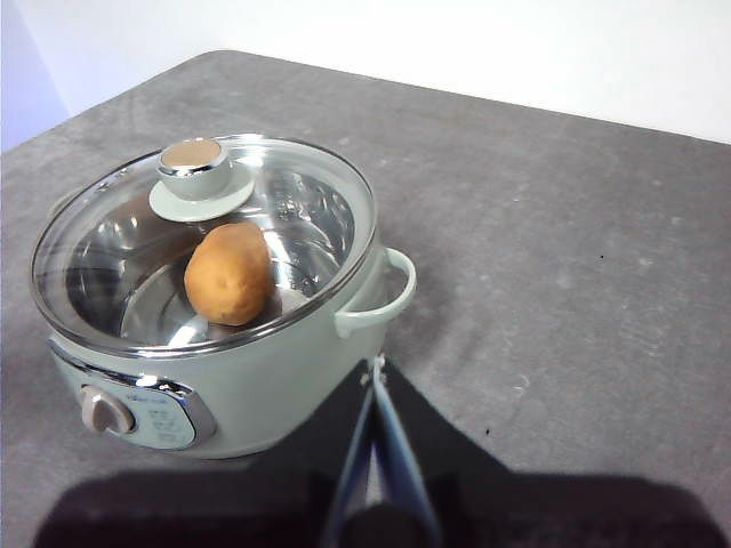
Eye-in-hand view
**Question:** please estimate depth for the pot located at (x=230, y=378)
Give it in cm. Number only.
**Answer:** 30.7

**Question:** Need depth of the point at (x=368, y=430) from the camera. Give it in cm. Number only.
**Answer:** 11.1

**Question:** Let me know the depth of the point at (x=355, y=47). Give it in cm. Number only.
**Answer:** 86.0

**Question:** Which one is more distant from the lens: the point at (x=356, y=41) or the orange-brown potato located at (x=230, y=275)?
**Answer:** point at (x=356, y=41)

